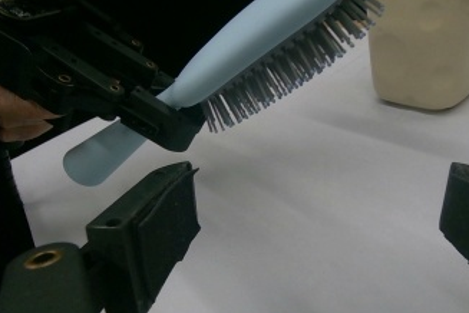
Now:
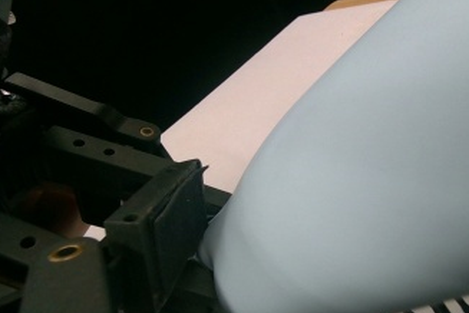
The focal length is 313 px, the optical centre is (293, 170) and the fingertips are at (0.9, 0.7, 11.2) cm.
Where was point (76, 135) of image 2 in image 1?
[96, 29]
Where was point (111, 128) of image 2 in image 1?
[115, 33]
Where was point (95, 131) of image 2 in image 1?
[107, 31]
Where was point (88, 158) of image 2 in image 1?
[103, 42]
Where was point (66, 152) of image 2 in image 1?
[92, 35]
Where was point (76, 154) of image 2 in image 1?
[97, 38]
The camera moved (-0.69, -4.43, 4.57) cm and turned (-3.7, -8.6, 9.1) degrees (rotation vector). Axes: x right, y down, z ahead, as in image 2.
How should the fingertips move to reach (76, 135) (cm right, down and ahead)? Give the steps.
Same point in image 1: (96, 29)
Lens distortion: small
Corrected for the turn = (96, 29) rotated by (3.7, 8.6, -9.1) degrees = (132, 45)
Disparity in y = 45 - 135 = -90 px
Pixels from centre = 45 - 170 = -125 px
Depth = (focal length · move down - pixels from centre · move ahead) / disparity = (313 · (-4.43) - (-125) · 4.57) / (-90) = (-1386.59 - (-571.25)) / (-90) = -815.34 / (-90) = 9.1 cm
Right of the camera = (x - centre x) · depth / focal length = (76 - 293) · 9.1 / 313 = -6.3 cm
Down from the camera = (y - centre y) · depth / focal length = (135 - 170) · 9.1 / 313 = -1.0 cm
From the fingertips = (right, down, depth) - fingertips = (-6.3, -1.0, 9.1) - (0.9, 0.7, 11.2) = (-7.2, -1.7, -2.1) cm
Would the fingertips close on that exact spot? no
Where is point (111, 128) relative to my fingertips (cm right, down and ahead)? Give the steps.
Same point in image 1: (115, 33)
Lens distortion: small
Corrected for the turn = (115, 33) rotated by (3.7, 8.6, -9.1) degrees = (149, 45)
Disparity in y = 45 - 128 = -83 px
Pixels from centre = 45 - 170 = -125 px
Depth = (focal length · move down - pixels from centre · move ahead) / disparity = (313 · (-4.43) - (-125) · 4.57) / (-83) = (-1386.59 - (-571.25)) / (-83) = -815.34 / (-83) = 9.8 cm
Right of the camera = (x - centre x) · depth / focal length = (111 - 293) · 9.8 / 313 = -5.7 cm
Down from the camera = (y - centre y) · depth / focal length = (128 - 170) · 9.8 / 313 = -1.3 cm
From the fingertips = (right, down, depth) - fingertips = (-5.7, -1.3, 9.8) - (0.9, 0.7, 11.2) = (-6.6, -2.0, -1.4) cm
Would the fingertips close on that exact spot? no
